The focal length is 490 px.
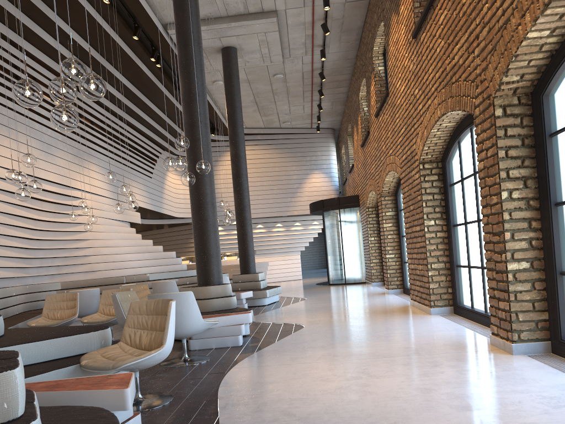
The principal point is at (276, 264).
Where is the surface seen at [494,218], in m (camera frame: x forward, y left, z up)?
(4.39, -1.96, 0.42)

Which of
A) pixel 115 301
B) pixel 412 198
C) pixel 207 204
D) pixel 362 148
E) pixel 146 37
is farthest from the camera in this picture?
pixel 362 148

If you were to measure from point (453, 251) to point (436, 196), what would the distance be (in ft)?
2.72

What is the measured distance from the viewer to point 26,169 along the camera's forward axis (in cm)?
863

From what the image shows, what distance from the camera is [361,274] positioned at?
15201mm

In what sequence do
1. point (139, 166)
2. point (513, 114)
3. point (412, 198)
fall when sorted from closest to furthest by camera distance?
point (513, 114), point (412, 198), point (139, 166)

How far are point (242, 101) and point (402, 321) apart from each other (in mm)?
11165

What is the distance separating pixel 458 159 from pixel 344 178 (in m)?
14.2

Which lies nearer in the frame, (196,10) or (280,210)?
(196,10)

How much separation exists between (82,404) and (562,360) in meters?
3.61

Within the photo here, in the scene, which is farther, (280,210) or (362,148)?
(280,210)

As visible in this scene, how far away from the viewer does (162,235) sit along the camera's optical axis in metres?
21.1

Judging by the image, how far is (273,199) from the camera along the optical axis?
19511 mm

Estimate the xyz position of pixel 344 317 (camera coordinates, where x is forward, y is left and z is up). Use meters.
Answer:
(7.65, -1.07, -0.83)

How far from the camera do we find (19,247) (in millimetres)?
8939

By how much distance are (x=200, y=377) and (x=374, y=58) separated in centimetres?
854

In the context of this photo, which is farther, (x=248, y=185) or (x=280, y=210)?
(x=280, y=210)

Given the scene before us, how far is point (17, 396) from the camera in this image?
1.67 m

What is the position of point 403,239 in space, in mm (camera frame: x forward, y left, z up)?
(10626, -2757, 553)

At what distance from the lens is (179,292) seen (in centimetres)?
488

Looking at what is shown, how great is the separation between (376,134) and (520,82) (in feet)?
22.3

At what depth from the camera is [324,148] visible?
19.8m

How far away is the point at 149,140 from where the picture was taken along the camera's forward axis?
16.0 m
